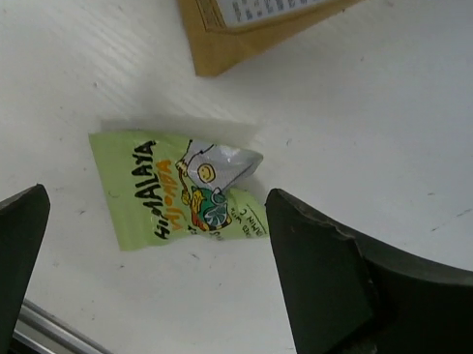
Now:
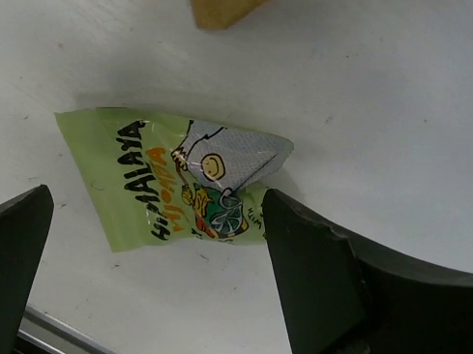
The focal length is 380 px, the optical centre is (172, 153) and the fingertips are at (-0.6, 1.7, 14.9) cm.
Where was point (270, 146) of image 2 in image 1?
[247, 158]
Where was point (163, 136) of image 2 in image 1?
[170, 152]
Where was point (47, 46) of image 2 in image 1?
[85, 85]
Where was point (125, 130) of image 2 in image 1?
[140, 148]
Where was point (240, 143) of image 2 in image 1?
[225, 156]
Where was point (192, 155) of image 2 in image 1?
[191, 165]
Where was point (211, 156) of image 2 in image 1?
[205, 165]
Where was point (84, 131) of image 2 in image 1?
[107, 148]
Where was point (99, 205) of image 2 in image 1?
[113, 210]
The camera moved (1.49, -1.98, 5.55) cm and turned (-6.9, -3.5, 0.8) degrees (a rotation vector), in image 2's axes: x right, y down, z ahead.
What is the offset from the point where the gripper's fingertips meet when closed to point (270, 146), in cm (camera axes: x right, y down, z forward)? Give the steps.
In image 1: (247, 158)
Lens distortion: small
Without the rotation = (247, 158) rotated by (6.9, 3.5, -0.8) degrees = (272, 111)
Shift in y = 111 - 146 = -35 px
Pixels from centre = 111 - 153 = -42 px
Depth = (focal length × move down - pixels from centre × move ahead) / shift = (380 × (-1.98) - (-42) × 5.55) / (-35) = (-752.4 - (-233.1)) / (-35) = -519.3 / (-35) = 14.8 cm
Right of the camera = (x - centre x) × depth / focal length = (270 - 172) × 14.8 / 380 = 3.8 cm
Down from the camera = (y - centre y) × depth / focal length = (146 - 153) × 14.8 / 380 = -0.3 cm
Offset = (right, down, depth) - fingertips = (3.8, -0.3, 14.8) - (-0.6, 1.7, 14.9) = (4.4, -2.0, -0.1) cm
Between the fingers? maybe
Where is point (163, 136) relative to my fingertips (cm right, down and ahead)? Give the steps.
In image 1: (170, 152)
Lens distortion: small
Without the rotation = (170, 152) rotated by (6.9, 3.5, -0.8) degrees = (193, 106)
Shift in x = 193 - 163 = 30 px
Pixels from centre = 193 - 172 = 21 px
Depth = (focal length × move right - pixels from centre × move ahead) / shift = (380 × 1.49 - 21 × 5.55) / 30 = (566.2 - 116.55) / 30 = 449.65 / 30 = 15.0 cm
Right of the camera = (x - centre x) × depth / focal length = (163 - 172) × 15.0 / 380 = -0.4 cm
Down from the camera = (y - centre y) × depth / focal length = (136 - 153) × 15.0 / 380 = -0.7 cm
Offset = (right, down, depth) - fingertips = (-0.4, -0.7, 15.0) - (-0.6, 1.7, 14.9) = (0.2, -2.4, 0.1) cm
Between the fingers? no
